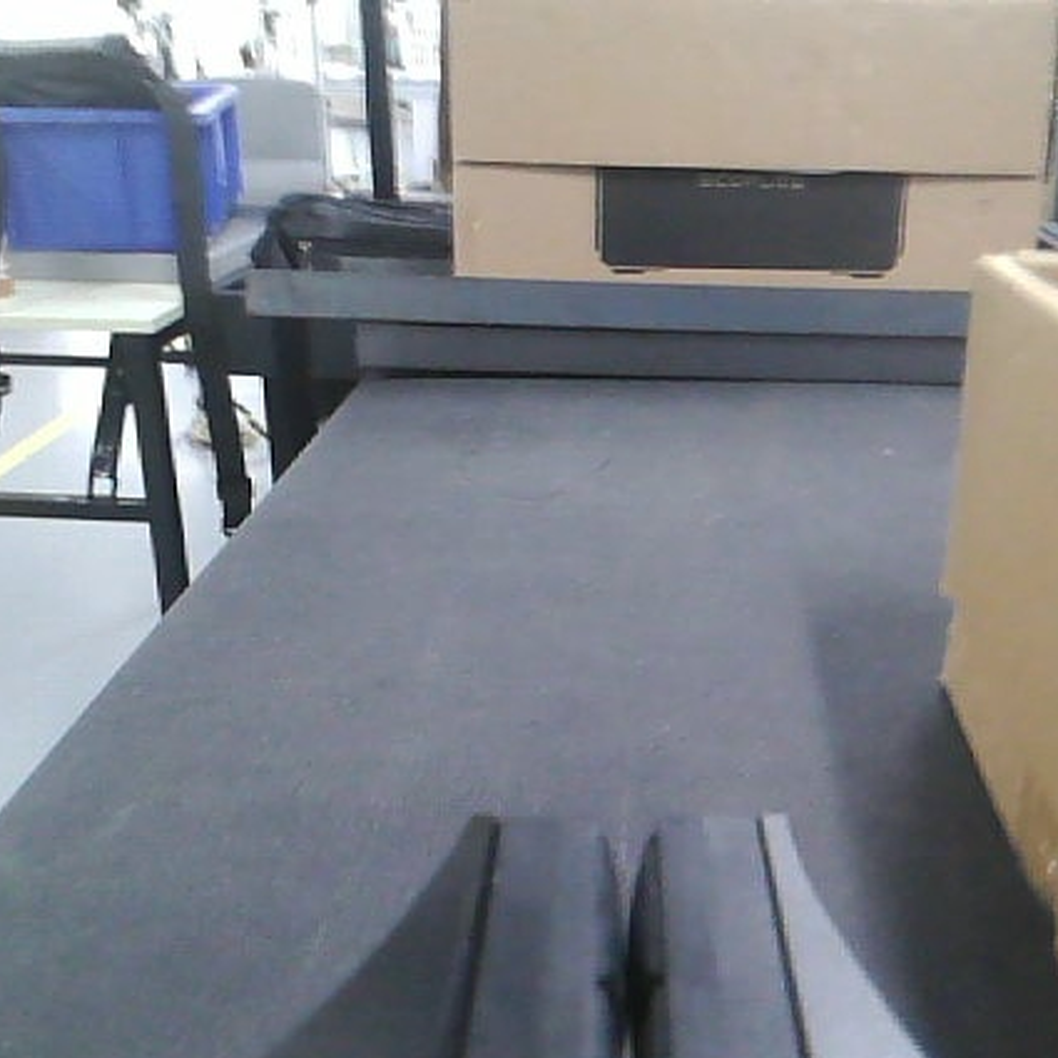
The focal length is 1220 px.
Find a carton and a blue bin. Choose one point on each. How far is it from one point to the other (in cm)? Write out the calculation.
Carton: at (760, 100), depth ≈ 94.3 cm
Blue bin: at (90, 168), depth ≈ 145.2 cm
Offset across the image ≈ 73.0 cm
Depth offset = 145.2 − 94.3 = 50.9 cm
Distance = √(offset across the image² + depth offset²) = √(73.0² + 50.9²) = 89.0 cm
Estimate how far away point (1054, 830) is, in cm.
39.5
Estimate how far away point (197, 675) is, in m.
0.58
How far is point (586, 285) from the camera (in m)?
0.98
